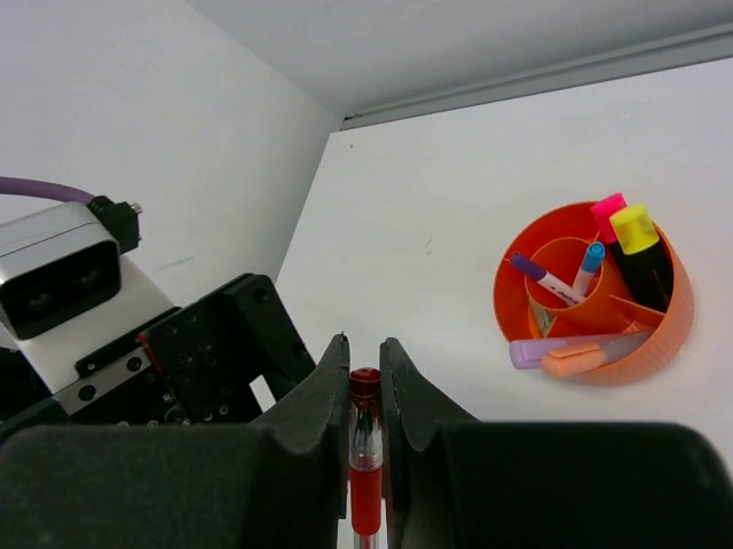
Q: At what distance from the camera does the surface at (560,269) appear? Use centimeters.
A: Estimated at 38.2 cm.
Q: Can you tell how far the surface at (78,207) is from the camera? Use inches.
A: 6.6 in from the camera.
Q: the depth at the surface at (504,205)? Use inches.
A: Roughly 22.1 in.
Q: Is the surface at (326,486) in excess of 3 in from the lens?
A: no
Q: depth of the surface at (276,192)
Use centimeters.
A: Estimated at 95.1 cm.
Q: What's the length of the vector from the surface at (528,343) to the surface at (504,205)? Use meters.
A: They're about 0.258 m apart.
